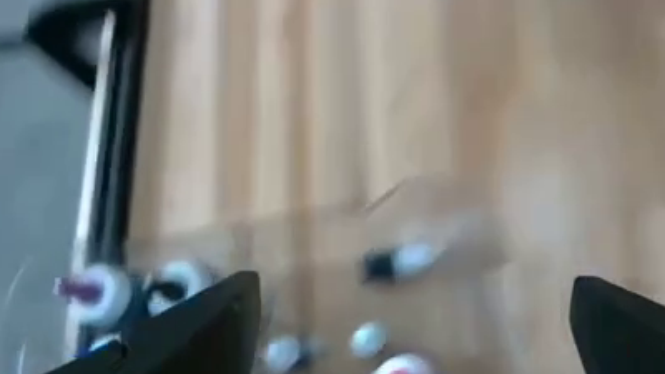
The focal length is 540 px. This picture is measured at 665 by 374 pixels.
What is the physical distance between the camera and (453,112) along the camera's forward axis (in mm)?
386

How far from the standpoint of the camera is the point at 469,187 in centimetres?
36.4

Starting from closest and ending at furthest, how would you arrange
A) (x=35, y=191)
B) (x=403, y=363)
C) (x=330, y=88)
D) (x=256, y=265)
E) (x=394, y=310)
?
(x=403, y=363) → (x=394, y=310) → (x=256, y=265) → (x=330, y=88) → (x=35, y=191)

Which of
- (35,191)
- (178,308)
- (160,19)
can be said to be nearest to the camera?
(178,308)

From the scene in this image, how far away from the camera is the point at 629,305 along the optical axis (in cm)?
8.4

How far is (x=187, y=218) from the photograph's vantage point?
1.330 ft

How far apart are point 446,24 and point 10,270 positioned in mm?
1387

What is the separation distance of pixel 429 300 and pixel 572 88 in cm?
18.1

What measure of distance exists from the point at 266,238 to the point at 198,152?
0.092m

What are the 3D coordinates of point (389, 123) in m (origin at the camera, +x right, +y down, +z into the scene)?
(0.043, -0.046, 0.394)

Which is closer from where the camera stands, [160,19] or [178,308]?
[178,308]

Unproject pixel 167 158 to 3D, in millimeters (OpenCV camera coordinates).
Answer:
(-126, -21, 427)

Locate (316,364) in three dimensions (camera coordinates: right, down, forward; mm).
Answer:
(-10, 115, 347)

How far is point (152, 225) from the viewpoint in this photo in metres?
0.410

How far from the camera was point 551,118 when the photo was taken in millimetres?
367

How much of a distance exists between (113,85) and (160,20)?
7.2cm

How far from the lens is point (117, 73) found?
17.83 inches

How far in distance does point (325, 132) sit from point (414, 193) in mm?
84

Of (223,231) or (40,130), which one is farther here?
(40,130)

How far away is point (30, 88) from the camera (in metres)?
1.619

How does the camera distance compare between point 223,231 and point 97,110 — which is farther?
point 97,110

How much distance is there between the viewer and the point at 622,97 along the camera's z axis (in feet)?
1.181

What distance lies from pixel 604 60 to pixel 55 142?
1485 millimetres
